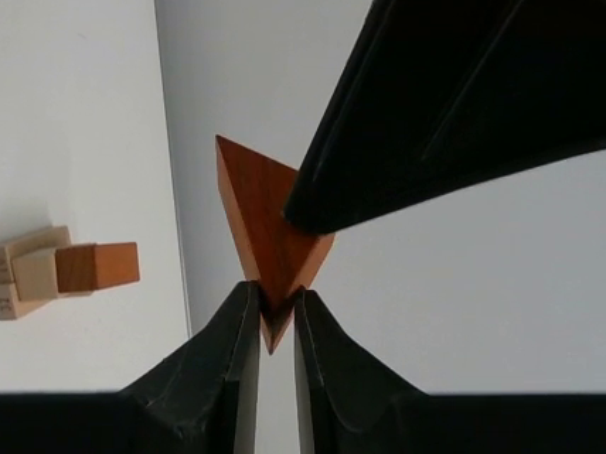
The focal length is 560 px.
Prompt: Say the depth of pixel (160, 194). In inches, please.
Response: 25.2 inches.

Prompt: Say the depth of pixel (392, 260). In inches, please.
Response: 28.1 inches.

Prompt: Say the depth of pixel (159, 174). In inches, please.
Response: 25.2 inches.

Prompt: Say the depth of pixel (115, 347). In inches, please.
Response: 20.0 inches.

